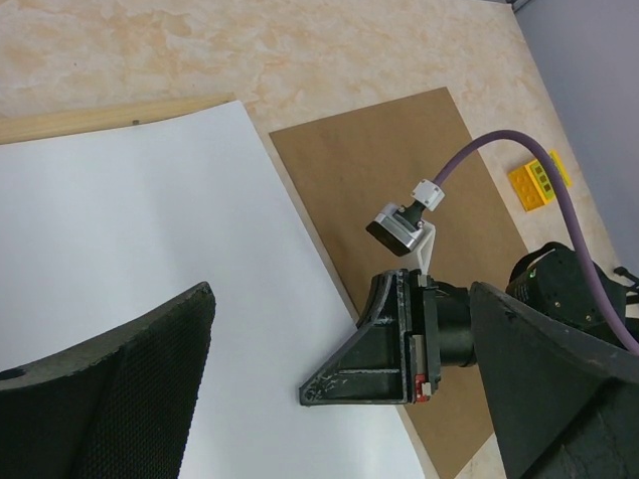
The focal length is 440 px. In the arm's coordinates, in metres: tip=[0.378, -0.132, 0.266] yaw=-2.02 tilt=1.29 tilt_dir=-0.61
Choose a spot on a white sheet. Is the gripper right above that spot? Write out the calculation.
White sheet: pixel (72, 226)
Going straight down, the gripper lands at: (189, 360)
Offset right in the picture ≈ -0.101 m
Offset up in the picture ≈ 0.092 m
Picture right, in the arm's axes = (cos(yaw), sin(yaw)) = (cos(-2.02), sin(-2.02)) = (-0.434, -0.901)
Picture up, in the arm's axes = (-sin(yaw), cos(yaw)) = (0.901, -0.434)
Move = offset right × picture right + offset up × picture up = -0.101 × (-0.434, -0.901) + 0.092 × (0.901, -0.434) = (0.127, 0.051) m
Target = tip + move = (0.378, -0.132) + (0.127, 0.051) = (0.505, -0.081) m
Length of the move = √(0.127² + 0.051²) = 0.137 m
Lined up (within 0.02 m)? 0.137 ≥ 0.02, so no
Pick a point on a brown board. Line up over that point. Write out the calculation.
Brown board: pixel (360, 154)
Going straight down, the gripper lands at: (189, 360)
Offset right in the picture ≈ 0.159 m
Offset up in the picture ≈ 0.239 m
Picture right, in the arm's axes = (cos(yaw), sin(yaw)) = (cos(-2.02), sin(-2.02)) = (-0.434, -0.901)
Picture up, in the arm's axes = (-sin(yaw), cos(yaw)) = (0.901, -0.434)
Move = offset right × picture right + offset up × picture up = 0.159 × (-0.434, -0.901) + 0.239 × (0.901, -0.434) = (0.146, -0.247) m
Target = tip + move = (0.378, -0.132) + (0.146, -0.247) = (0.524, -0.379) m
Length of the move = √(0.146² + (-0.247)²) = 0.287 m
Lined up before the move (within 0.02 m)? 0.287 ≥ 0.02, so no
